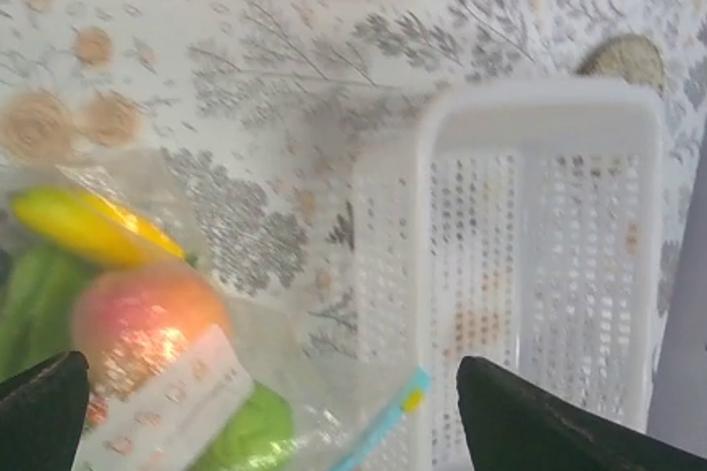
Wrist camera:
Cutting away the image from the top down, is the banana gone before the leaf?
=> yes
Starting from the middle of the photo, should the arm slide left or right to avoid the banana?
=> right
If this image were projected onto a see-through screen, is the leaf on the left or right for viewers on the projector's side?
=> left
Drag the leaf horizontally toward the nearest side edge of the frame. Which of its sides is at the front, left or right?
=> left
